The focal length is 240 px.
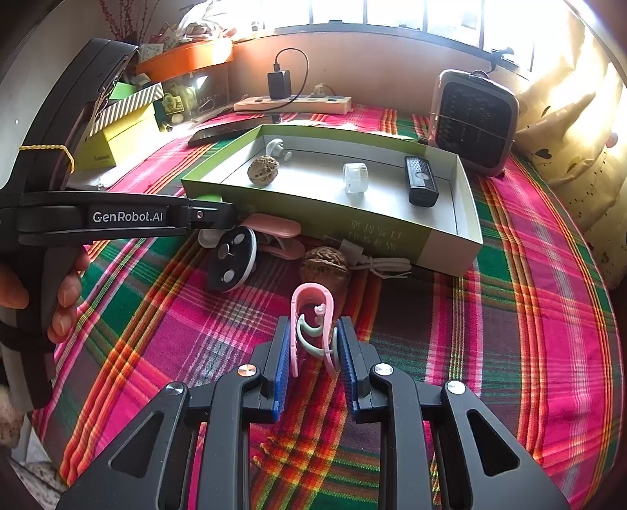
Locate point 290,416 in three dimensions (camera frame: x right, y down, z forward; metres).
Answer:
(-0.011, 0.076, 0.103)

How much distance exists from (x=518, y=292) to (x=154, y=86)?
656 mm

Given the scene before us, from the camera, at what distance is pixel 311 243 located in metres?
0.176

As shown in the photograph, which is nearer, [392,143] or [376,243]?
[376,243]

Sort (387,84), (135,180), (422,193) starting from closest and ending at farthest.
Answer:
(422,193) → (135,180) → (387,84)

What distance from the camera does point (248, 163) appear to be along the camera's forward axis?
26.3 centimetres

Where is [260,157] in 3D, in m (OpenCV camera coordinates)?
(-0.048, -0.100, 0.209)

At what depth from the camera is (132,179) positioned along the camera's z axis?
29.1 centimetres

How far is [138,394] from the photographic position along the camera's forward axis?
103 mm

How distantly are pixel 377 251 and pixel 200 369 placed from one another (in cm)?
13.6

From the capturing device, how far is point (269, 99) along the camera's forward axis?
43.7cm

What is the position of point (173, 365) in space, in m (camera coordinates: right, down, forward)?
(-0.083, 0.061, 0.118)

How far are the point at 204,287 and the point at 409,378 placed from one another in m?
0.138

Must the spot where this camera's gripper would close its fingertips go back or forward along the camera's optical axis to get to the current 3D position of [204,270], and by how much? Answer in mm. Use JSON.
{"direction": "forward", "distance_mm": 36}

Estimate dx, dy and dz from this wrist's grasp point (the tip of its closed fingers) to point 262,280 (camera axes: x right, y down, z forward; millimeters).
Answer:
(-33, -25, 28)

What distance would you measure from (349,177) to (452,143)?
17.4 centimetres

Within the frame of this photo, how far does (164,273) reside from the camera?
16.5cm

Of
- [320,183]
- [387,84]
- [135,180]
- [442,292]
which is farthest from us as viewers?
[387,84]

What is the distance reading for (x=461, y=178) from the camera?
18.6 centimetres

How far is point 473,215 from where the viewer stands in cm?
14.5

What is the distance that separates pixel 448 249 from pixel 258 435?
15.3 centimetres

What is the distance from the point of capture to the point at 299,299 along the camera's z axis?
123 millimetres

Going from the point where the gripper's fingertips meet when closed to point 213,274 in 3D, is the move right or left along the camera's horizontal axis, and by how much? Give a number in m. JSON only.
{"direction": "left", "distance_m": 0.066}

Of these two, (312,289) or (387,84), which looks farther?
(387,84)

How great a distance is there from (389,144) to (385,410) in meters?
0.252

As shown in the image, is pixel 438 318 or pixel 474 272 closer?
pixel 438 318

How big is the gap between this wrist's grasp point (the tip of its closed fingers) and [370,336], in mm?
32
